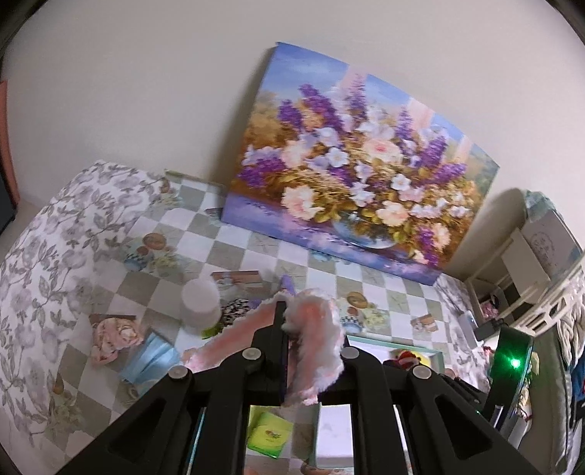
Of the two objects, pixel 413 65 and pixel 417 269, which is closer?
pixel 413 65

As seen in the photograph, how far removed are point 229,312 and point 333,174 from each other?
0.318 meters

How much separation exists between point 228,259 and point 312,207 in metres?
0.198

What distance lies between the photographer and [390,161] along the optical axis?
43.4 centimetres

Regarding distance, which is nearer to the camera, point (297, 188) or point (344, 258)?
point (297, 188)

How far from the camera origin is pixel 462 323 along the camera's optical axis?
51.0cm

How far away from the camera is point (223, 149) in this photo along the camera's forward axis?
20.22 inches

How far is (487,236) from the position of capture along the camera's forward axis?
581mm

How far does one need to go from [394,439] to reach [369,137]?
1.532 feet

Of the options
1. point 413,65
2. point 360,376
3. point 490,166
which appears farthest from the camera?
point 490,166

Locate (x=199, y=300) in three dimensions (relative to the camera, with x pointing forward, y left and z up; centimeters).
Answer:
(26.4, 11.4, -7.5)

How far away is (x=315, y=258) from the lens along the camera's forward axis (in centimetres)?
51.4

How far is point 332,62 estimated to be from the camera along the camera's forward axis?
348 millimetres

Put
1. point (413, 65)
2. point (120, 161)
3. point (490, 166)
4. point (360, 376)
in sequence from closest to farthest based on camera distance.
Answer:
point (360, 376) < point (413, 65) < point (490, 166) < point (120, 161)

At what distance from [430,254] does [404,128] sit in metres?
0.324

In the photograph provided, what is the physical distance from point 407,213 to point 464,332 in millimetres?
394

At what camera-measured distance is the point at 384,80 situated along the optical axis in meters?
0.359

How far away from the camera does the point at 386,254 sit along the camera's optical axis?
0.534 metres

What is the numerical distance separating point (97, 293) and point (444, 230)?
0.753 m

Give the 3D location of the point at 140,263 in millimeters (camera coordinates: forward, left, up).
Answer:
(367, 280, -45)

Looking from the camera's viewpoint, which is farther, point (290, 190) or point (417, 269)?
point (417, 269)

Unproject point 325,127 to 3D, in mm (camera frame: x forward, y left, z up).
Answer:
(409, -61, 209)

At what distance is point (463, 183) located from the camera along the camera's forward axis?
1.458ft
